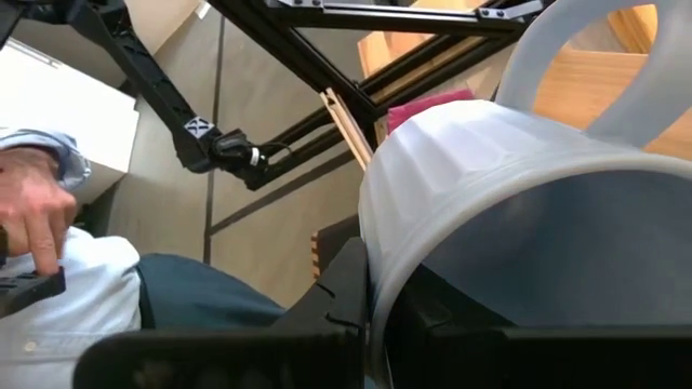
Query: What's the camera-distance offset of pixel (260, 84) beyond pixel (539, 260), in cm? Round it. Number only.
Result: 256
Query: Is pixel (403, 15) more distant from the camera than 18 cm? Write 1 for yes and 0 for no.
Result: 1
Query: Is the separation between pixel (346, 270) and the camera under 3 cm? Write 1 for yes and 0 for no.
Result: 0
